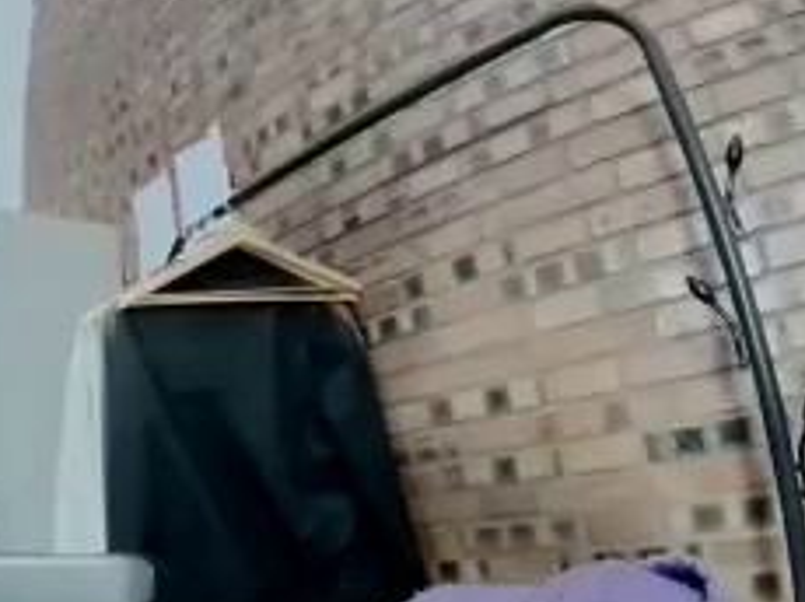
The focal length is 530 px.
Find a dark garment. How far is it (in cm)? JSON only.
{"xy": [250, 453], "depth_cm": 84.9}
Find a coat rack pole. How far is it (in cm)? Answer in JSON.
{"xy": [582, 12], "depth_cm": 60.4}
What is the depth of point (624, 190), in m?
0.80
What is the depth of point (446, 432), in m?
0.97
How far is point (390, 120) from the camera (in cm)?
102.6
